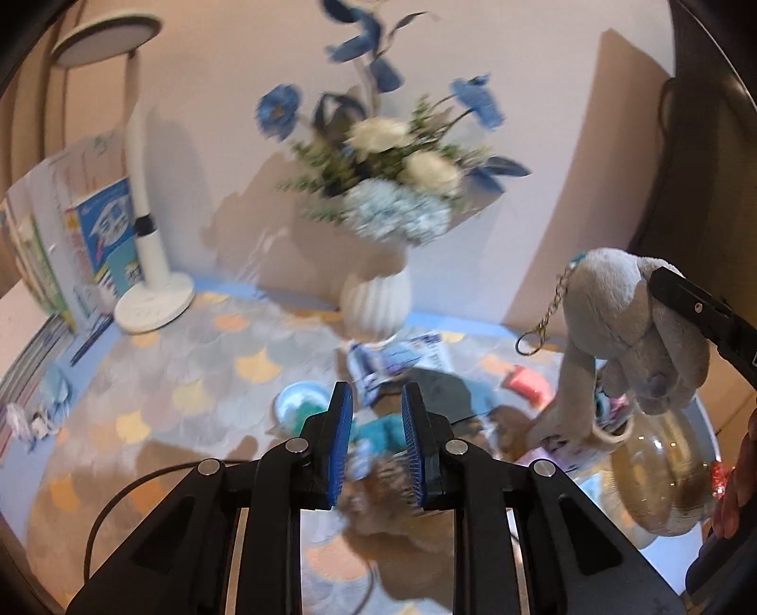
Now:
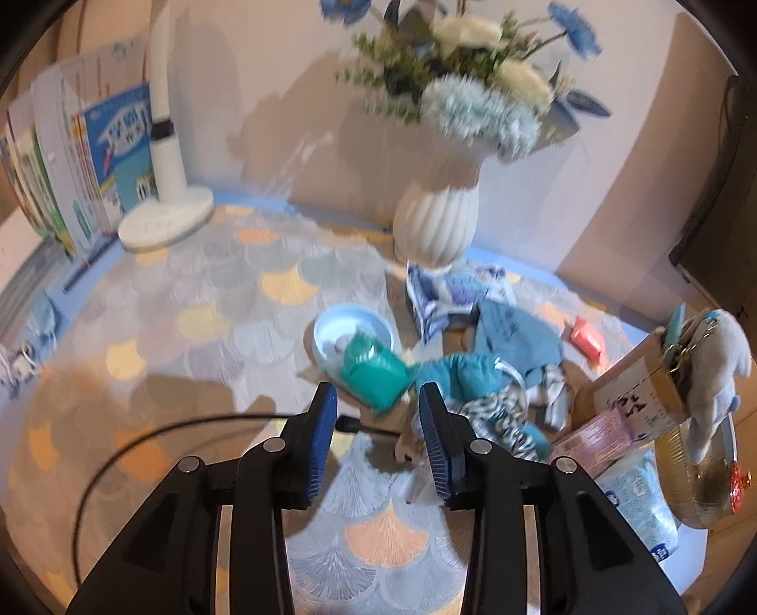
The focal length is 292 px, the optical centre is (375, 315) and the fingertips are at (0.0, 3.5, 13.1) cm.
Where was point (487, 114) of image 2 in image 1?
[396, 212]
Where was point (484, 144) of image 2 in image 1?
[398, 238]
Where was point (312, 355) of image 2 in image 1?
[276, 422]
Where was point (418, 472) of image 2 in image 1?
[358, 508]
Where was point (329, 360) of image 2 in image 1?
[288, 426]
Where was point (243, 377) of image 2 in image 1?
[226, 440]
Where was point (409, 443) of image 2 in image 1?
[349, 486]
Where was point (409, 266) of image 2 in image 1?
[352, 344]
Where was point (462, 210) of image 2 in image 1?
[393, 292]
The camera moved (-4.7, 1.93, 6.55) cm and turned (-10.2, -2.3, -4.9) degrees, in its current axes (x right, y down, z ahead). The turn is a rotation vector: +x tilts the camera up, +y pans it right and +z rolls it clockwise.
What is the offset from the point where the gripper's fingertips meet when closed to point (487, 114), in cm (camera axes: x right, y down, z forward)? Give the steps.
Match in image 1: (396, 212)
Lens distortion: too large to triangulate
Depth ≈ 17.7 cm
Right of the camera ≈ 8.7 cm
Down from the camera ≈ -15.8 cm
Offset = (right, down, depth) - fingertips = (8.7, -15.8, 17.7) - (0.0, 3.5, 13.1) = (8.7, -19.3, 4.6) cm
Between the fingers? no
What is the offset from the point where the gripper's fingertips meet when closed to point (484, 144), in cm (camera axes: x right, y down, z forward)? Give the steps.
Match in image 1: (398, 238)
Lens distortion: too large to triangulate
Depth ≈ 19.6 cm
Right of the camera ≈ 8.9 cm
Down from the camera ≈ -14.0 cm
Offset = (right, down, depth) - fingertips = (8.9, -14.0, 19.6) - (0.0, 3.5, 13.1) = (8.9, -17.5, 6.5) cm
Between the fingers? no
